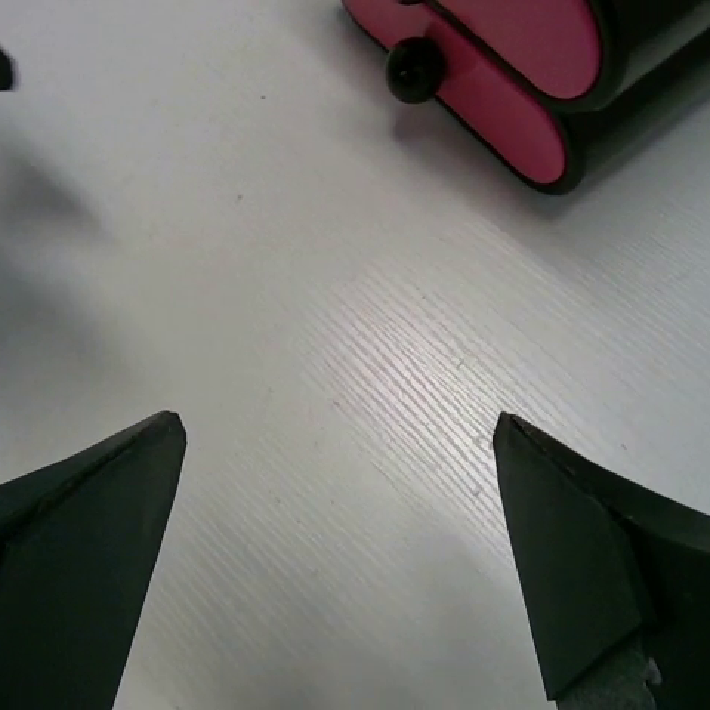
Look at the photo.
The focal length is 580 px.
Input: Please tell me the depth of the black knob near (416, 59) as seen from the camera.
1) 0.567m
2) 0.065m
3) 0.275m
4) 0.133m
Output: 3
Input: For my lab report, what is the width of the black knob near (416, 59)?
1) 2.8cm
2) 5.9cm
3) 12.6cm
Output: 1
